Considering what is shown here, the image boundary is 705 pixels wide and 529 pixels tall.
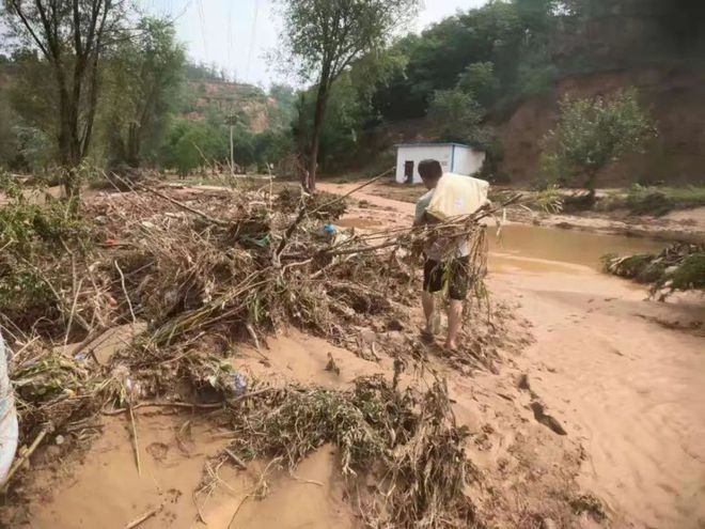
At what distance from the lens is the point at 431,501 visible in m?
2.70

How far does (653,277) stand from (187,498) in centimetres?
811

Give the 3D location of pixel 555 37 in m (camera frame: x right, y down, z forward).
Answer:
(13.69, -15.23, 36.16)

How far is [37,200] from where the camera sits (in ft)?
14.8

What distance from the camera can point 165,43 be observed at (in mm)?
27391

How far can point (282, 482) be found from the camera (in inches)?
106

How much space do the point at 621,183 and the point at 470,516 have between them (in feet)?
93.0

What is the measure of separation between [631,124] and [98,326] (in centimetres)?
2168

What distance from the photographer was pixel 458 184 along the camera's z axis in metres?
4.27

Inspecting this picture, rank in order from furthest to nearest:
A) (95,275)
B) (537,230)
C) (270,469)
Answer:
1. (537,230)
2. (95,275)
3. (270,469)

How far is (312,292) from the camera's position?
4.25m

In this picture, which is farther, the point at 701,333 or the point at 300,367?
the point at 701,333

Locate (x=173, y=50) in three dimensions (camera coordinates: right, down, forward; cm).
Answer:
(-1025, -1223, 3078)

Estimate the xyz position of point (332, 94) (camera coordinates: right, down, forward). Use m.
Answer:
(-0.84, -7.25, 22.95)

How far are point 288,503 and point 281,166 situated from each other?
18.6 feet

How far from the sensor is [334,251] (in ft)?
15.0

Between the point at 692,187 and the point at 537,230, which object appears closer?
the point at 537,230

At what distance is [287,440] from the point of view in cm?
279

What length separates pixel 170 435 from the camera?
2822mm

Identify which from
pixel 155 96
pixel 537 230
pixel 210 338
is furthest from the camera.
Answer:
pixel 155 96

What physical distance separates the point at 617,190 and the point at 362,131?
2213 centimetres

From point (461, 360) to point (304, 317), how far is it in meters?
1.32

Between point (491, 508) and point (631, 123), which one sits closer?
point (491, 508)
